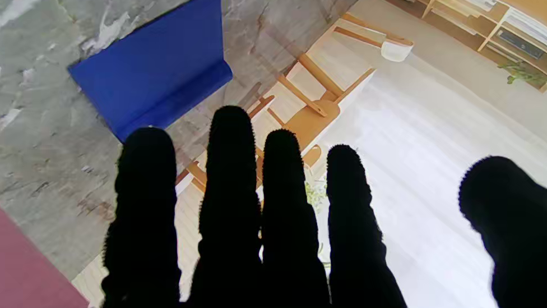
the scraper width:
11.1 centimeters
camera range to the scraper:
22.4 centimeters
